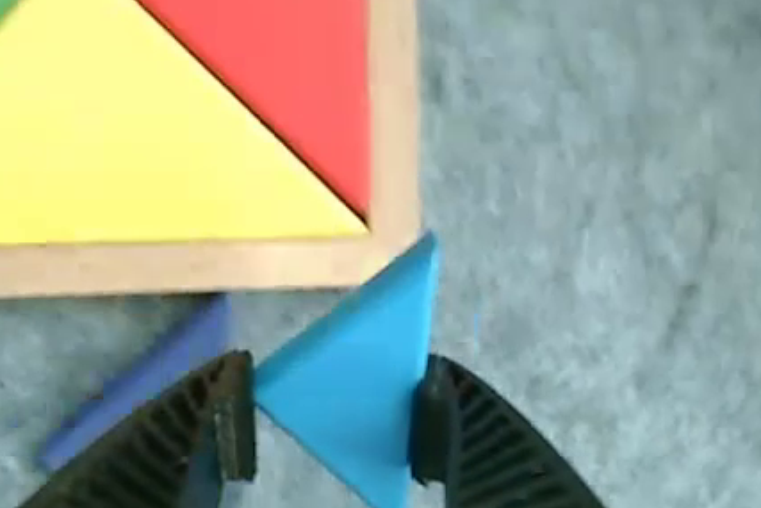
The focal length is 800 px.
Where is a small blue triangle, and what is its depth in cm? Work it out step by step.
Pixel: (198, 339)
Endpoints: (37, 460), (229, 317)
Apparent span = √((229 - 37)² + (460 - 317)²) = 239 px
Physical span ≈ 4.4 cm
Distance = focal length · physical span / apparent span = 800 · 4.4 / 239 = 14.7 cm
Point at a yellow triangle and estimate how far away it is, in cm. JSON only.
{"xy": [82, 131], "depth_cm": 13.7}
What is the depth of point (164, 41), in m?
0.136
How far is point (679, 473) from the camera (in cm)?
18.0
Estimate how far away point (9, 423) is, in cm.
15.4
